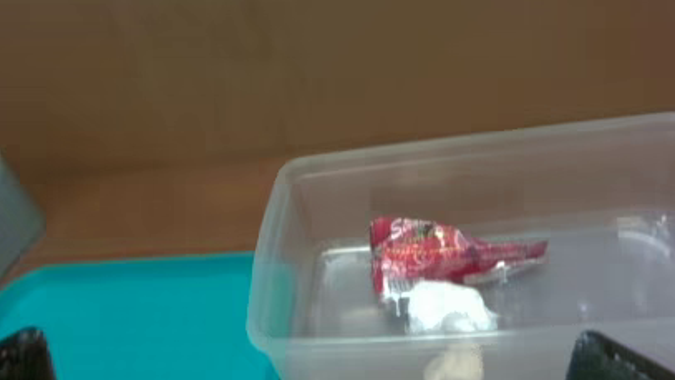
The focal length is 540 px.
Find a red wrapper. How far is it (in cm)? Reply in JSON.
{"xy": [420, 248], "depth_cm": 42.2}
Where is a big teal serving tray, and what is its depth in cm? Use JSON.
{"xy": [166, 379], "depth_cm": 41.4}
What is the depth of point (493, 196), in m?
0.443
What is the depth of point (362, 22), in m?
0.550
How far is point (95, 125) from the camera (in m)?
0.668
